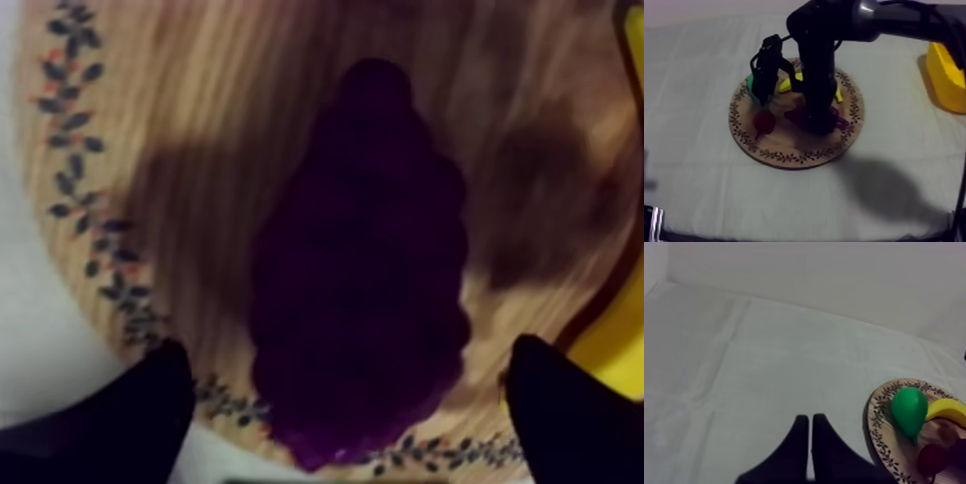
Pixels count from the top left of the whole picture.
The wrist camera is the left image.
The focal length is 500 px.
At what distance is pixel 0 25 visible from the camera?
0.13 metres

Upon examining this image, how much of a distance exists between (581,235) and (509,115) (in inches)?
1.88

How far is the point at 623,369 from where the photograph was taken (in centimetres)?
13.7

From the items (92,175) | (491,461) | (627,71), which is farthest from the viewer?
(491,461)

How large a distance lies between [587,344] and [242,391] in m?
0.12

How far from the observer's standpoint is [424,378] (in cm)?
12.0

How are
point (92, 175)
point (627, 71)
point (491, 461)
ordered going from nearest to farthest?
point (627, 71) → point (92, 175) → point (491, 461)

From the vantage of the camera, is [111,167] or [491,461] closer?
[111,167]

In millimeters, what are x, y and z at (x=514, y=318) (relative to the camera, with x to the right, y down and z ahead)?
(66, 26, 161)

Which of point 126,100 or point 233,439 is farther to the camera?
point 233,439

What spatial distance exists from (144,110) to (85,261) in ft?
0.18

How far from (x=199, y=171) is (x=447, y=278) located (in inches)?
3.08

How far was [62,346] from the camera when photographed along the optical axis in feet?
0.61

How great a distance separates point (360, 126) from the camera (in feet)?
0.35

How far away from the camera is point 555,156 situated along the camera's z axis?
0.448 feet

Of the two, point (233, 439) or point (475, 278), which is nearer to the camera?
point (475, 278)

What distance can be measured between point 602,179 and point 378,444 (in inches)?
4.13

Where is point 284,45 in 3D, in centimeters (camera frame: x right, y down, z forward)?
(-1.1, -5.3, 12.9)

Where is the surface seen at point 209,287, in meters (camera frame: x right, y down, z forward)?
(-0.037, 0.015, 0.161)

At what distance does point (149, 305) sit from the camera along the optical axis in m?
0.16

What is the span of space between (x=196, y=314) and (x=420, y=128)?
0.322 ft

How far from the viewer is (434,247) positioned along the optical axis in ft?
0.37

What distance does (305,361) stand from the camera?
0.397 ft
